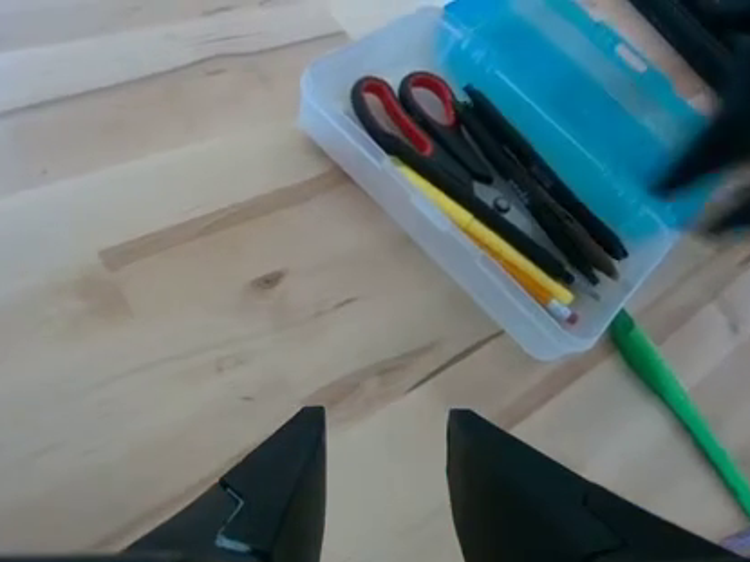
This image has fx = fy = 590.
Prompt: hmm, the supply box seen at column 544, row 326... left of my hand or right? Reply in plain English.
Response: To line up with the supply box seen at column 544, row 326, the gripper must shift right.

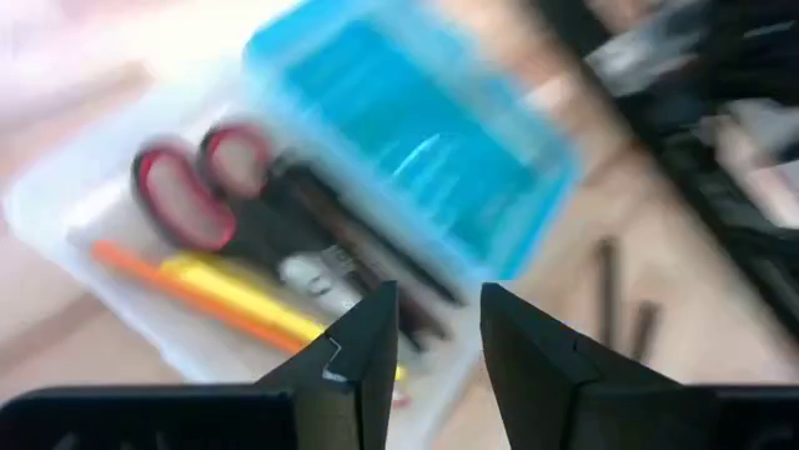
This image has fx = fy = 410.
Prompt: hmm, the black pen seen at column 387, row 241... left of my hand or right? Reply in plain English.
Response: To line up with the black pen seen at column 387, row 241, the gripper must shift left.

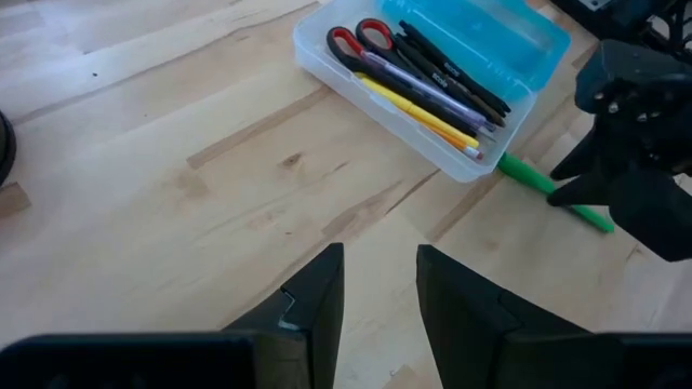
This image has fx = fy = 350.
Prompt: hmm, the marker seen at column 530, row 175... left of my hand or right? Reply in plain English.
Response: To line up with the marker seen at column 530, row 175, the gripper must shift right.

